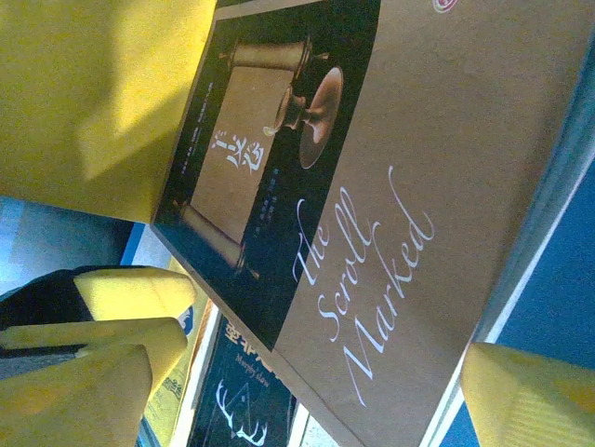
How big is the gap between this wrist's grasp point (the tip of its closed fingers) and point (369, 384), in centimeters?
2.8

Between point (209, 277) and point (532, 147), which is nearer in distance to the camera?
point (532, 147)

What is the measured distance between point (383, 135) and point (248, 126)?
81mm

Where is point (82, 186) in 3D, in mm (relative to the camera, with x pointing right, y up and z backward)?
(-127, 24, -212)

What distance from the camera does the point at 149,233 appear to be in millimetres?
620

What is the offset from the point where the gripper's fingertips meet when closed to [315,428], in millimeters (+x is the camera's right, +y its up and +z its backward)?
(13, -140, -220)

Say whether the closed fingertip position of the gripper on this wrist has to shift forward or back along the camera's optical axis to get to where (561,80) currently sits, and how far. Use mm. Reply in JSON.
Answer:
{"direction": "back", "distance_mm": 18}

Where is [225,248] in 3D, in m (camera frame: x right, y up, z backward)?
(-0.035, -0.010, -0.175)

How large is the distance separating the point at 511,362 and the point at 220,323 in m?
0.369

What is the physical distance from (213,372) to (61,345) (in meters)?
0.301

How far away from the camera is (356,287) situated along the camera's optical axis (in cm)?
11.2

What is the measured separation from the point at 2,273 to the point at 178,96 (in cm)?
57.8

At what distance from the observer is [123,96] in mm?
208

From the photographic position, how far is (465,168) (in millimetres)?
88

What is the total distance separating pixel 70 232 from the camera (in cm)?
63.3

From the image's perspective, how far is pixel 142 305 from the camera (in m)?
0.205

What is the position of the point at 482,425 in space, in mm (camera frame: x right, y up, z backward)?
(43, -46, -84)

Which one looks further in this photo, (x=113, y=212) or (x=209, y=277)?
(x=113, y=212)

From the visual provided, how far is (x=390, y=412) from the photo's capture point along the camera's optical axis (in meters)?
0.102

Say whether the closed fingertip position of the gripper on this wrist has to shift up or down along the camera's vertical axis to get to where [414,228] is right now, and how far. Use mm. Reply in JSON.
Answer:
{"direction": "up", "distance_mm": 34}

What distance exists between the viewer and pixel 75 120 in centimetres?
19.8

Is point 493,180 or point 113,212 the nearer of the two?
point 493,180

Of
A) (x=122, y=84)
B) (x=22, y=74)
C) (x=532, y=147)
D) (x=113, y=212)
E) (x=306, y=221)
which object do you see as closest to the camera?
(x=532, y=147)

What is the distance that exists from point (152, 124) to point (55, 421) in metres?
0.196

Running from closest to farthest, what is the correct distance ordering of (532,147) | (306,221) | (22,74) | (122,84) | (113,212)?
(532,147)
(306,221)
(22,74)
(122,84)
(113,212)

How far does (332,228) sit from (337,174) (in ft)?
0.060

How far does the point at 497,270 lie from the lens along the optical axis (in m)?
0.083
